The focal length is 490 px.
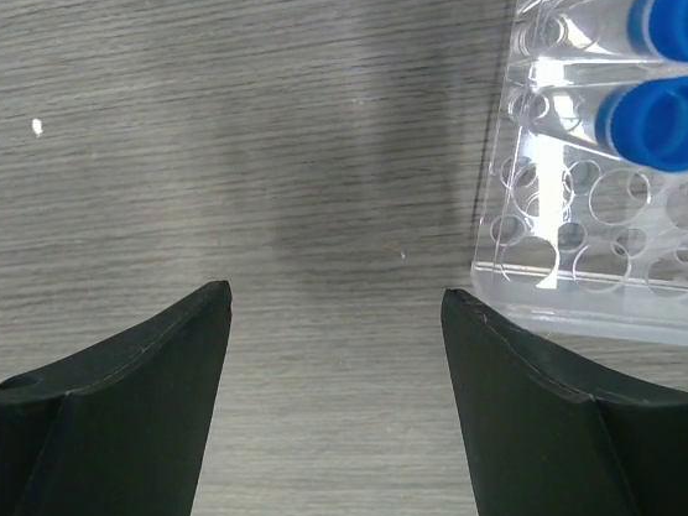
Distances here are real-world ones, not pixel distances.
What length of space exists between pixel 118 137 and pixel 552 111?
0.464 ft

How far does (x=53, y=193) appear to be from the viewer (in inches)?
6.82

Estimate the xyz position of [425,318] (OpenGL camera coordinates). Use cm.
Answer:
(2.9, -2.2, -17.4)

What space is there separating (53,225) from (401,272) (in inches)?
5.08

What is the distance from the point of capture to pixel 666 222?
0.153 meters

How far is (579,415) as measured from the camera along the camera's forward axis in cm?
6.6

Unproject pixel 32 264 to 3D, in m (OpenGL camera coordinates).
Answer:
(-0.120, -0.002, -0.185)

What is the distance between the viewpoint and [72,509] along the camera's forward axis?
69 millimetres

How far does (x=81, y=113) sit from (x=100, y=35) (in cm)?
2.7

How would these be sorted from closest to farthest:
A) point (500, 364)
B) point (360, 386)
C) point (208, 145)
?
point (500, 364) < point (208, 145) < point (360, 386)

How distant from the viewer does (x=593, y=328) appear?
0.168m

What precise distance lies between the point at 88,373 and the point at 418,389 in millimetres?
129

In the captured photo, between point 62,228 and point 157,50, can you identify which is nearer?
point 157,50

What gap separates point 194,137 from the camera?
160 mm

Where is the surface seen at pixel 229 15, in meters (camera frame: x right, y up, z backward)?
(-0.035, 0.074, -0.145)

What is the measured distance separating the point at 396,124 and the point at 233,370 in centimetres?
11.3

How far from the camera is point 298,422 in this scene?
0.648 feet

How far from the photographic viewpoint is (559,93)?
14.2 cm

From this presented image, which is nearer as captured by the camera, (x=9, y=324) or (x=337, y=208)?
(x=337, y=208)

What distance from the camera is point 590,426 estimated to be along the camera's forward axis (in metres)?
0.063

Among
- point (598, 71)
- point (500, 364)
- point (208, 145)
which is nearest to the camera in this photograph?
point (500, 364)

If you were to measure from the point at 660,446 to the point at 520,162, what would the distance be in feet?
0.374
